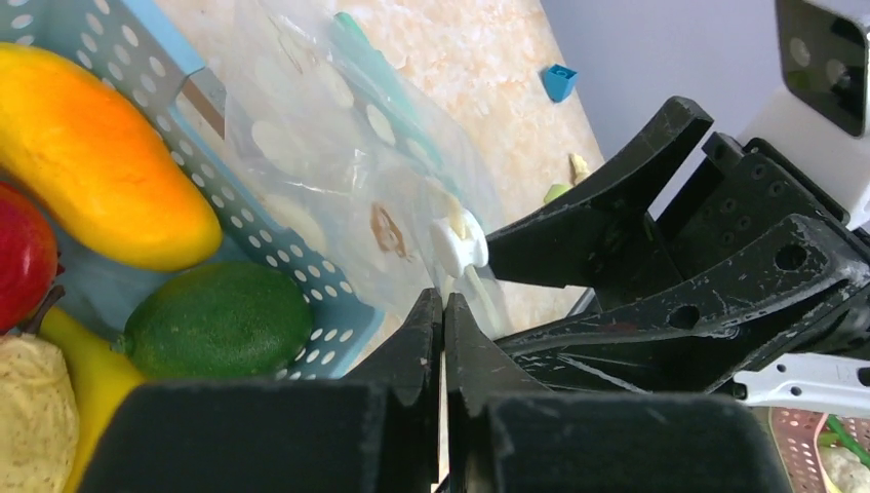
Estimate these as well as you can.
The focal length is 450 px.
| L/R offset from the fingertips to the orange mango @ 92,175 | 14.5 cm to the left |
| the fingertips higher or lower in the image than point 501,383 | higher |
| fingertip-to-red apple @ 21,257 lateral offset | 15.3 cm to the left |
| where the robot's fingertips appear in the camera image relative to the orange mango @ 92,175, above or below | below |
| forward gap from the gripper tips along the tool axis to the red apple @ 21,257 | 1.8 cm |
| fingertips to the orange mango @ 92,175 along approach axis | 5.8 cm |
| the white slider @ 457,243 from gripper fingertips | 2.8 cm |
